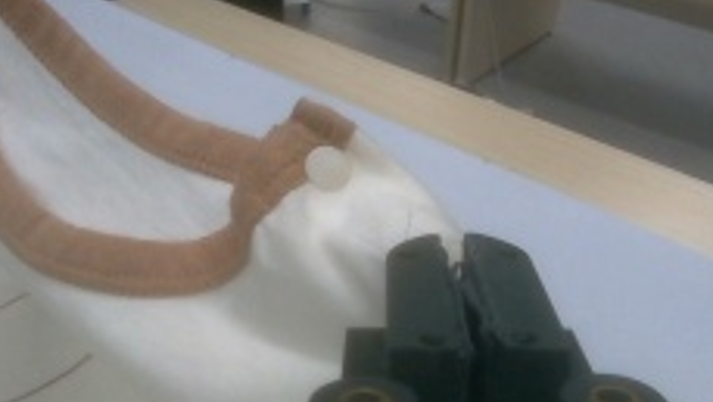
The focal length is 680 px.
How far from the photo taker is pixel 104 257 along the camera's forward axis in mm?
150

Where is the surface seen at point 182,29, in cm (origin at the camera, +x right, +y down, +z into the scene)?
(-13.7, -13.5, 55.3)

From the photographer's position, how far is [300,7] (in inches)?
90.22

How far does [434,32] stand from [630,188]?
1935 mm

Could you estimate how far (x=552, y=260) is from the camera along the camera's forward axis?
0.304 metres

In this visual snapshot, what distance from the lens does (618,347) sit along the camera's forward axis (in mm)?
261

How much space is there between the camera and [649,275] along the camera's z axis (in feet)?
0.969

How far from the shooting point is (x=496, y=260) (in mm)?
97

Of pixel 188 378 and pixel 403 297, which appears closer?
pixel 403 297

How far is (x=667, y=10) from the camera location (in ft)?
4.849

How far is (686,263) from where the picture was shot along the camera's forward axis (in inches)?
11.91

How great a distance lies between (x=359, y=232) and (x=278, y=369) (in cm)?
3.0

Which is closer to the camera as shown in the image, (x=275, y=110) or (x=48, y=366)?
(x=48, y=366)

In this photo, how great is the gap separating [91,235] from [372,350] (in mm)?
97

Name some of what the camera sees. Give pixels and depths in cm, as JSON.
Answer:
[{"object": "fabric", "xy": [119, 263], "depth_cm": 14.6}, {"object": "small white snap button", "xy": [325, 166], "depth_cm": 11.1}]

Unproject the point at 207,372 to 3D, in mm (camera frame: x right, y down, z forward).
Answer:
(-26, 30, 119)

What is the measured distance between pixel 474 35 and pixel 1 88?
5.912 feet

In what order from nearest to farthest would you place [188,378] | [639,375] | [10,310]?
[188,378]
[639,375]
[10,310]
